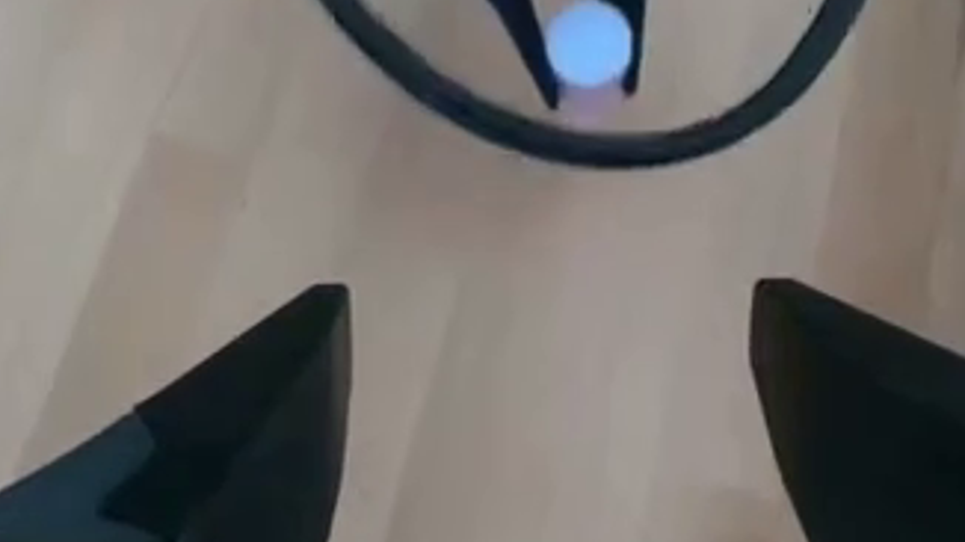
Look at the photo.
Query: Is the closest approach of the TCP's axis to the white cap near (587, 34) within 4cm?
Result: yes
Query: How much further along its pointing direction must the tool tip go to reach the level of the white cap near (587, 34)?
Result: 200mm
